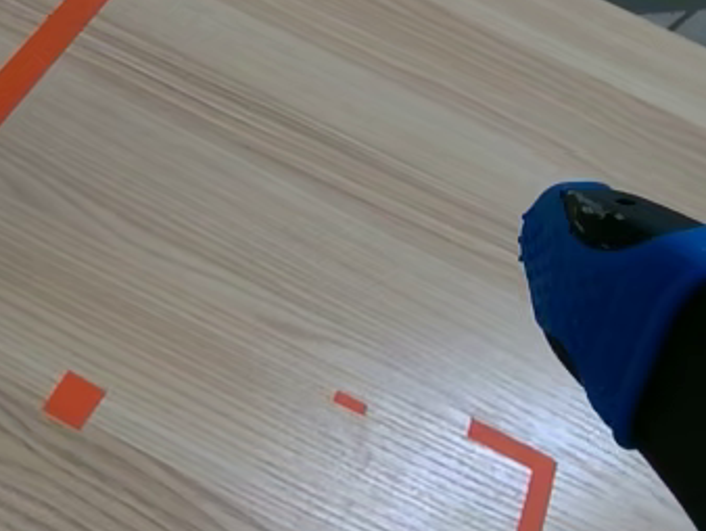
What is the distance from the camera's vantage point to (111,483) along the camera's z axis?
1.085 feet

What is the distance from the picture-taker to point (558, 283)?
10.9 centimetres

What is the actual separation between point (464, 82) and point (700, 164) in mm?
149

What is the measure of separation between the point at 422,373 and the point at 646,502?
11.5cm

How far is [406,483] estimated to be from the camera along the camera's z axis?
0.37 m

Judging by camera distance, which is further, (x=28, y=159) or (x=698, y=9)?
(x=698, y=9)

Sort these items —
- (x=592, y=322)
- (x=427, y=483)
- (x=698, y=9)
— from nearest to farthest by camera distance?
(x=592, y=322), (x=427, y=483), (x=698, y=9)

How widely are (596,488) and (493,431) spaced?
5.2 cm

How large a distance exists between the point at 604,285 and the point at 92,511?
0.908 ft

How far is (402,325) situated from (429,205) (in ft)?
0.23

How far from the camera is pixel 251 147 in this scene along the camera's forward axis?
420 millimetres

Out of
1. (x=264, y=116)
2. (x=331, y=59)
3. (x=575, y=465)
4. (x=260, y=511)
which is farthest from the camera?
(x=331, y=59)

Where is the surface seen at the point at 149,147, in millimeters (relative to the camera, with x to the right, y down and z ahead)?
(-103, -59, 403)

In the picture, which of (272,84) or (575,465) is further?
(272,84)

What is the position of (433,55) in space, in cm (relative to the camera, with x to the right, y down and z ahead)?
(4.7, -12.5, 48.4)

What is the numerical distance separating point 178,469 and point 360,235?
145 mm

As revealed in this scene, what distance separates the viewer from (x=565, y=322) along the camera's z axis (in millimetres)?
109

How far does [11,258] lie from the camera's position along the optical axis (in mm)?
357

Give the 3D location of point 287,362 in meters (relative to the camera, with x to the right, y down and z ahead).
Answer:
(-0.030, 0.043, 0.375)

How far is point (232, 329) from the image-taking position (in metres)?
0.37

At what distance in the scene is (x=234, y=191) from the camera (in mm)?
406

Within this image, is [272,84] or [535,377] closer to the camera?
[535,377]

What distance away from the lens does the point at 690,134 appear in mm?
512
